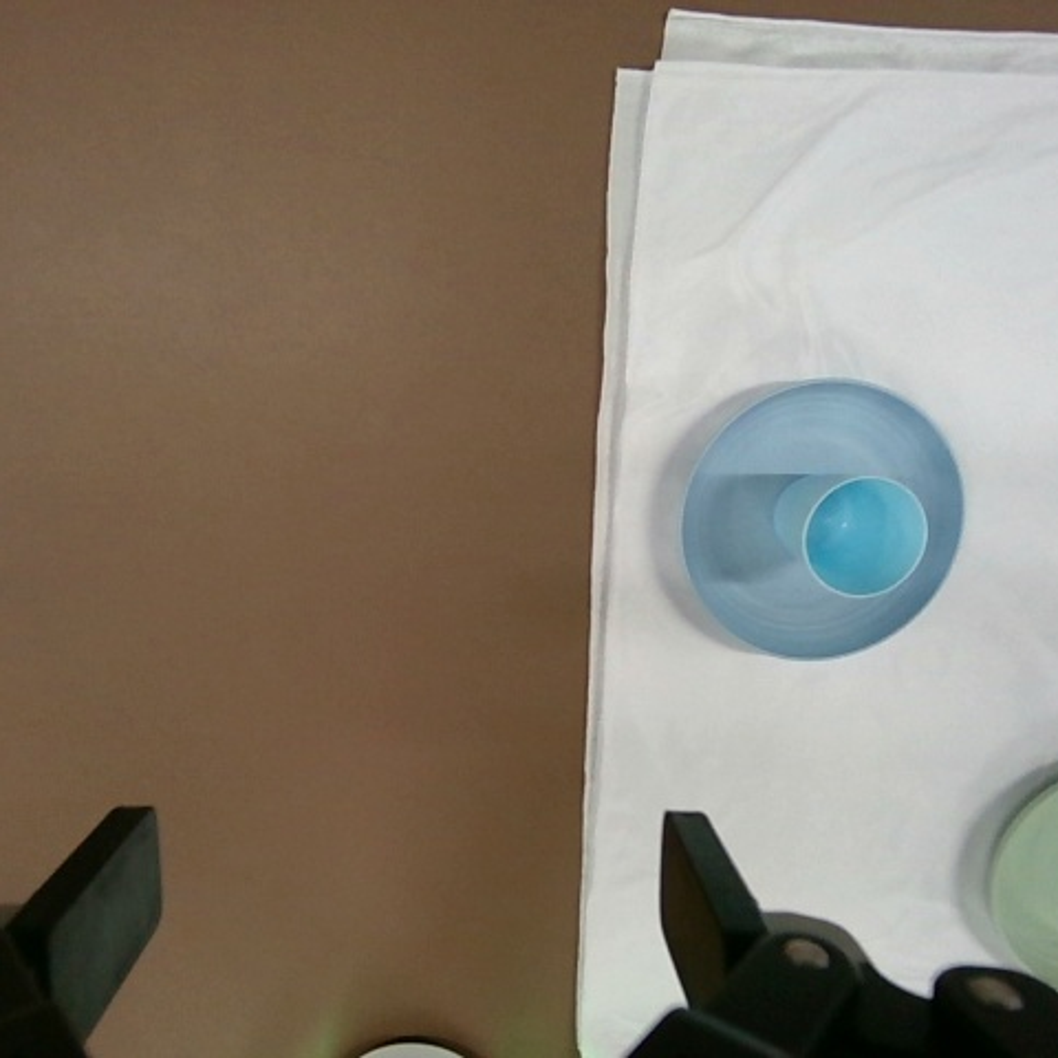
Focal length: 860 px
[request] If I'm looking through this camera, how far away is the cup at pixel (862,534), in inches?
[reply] 22.2 in
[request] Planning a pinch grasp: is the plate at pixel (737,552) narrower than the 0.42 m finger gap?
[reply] yes
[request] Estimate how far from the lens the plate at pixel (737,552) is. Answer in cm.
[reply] 60.6 cm
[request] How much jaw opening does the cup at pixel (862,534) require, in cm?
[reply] 9.5 cm
